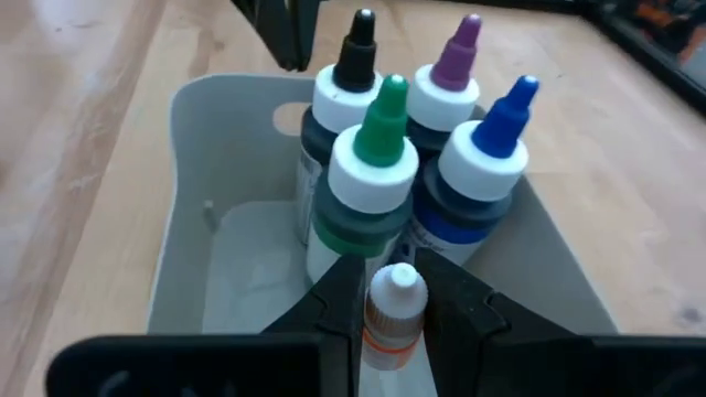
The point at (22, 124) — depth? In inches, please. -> 8.7 inches.
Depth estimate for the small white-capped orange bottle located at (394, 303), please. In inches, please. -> 3.4 inches.
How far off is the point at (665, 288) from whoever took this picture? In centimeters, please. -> 22.3 centimeters.
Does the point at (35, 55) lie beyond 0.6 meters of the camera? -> Nope.
